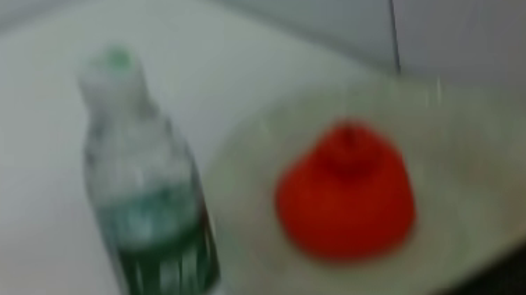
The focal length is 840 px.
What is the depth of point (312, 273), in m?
0.497
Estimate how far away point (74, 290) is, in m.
0.529
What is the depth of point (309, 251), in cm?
50.2
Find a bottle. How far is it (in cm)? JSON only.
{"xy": [150, 202], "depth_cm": 42.6}
